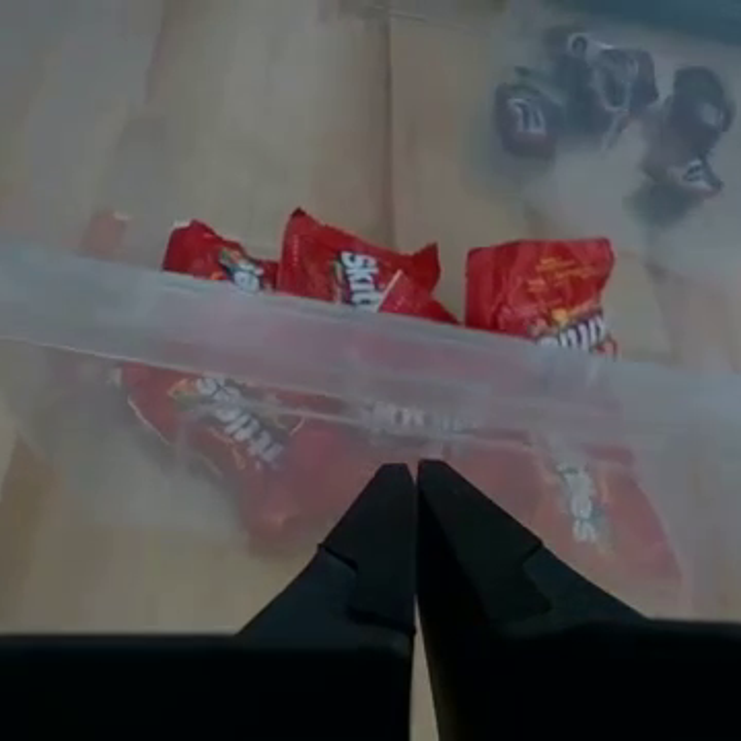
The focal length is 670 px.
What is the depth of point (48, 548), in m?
0.216
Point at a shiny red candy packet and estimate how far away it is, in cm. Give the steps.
Location: (538, 278)
Edge pixels: (468, 297), (602, 297)
Size in the image = 602 − 468 = 134 px
True size ≈ 5.8 cm
Depth = focal length × true size / size in the image = 670 × 5.8 / 134 = 29.0 cm
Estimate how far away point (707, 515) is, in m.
0.267
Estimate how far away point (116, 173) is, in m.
0.312
